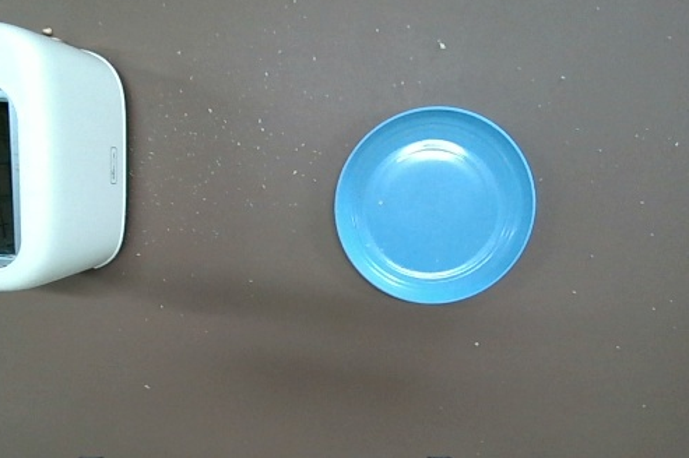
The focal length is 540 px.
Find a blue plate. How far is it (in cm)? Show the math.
Location: (435, 198)
Endpoints: (364, 276), (505, 134)
Size in the image = √((505 − 364)² + (276 − 134)²) = 200 px
Physical size ≈ 19.6 cm
Distance = focal length × physical size / size in the image = 540 × 19.6 / 200 = 52.9 cm
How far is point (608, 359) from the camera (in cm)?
57.4
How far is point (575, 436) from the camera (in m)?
0.59
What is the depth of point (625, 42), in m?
0.52
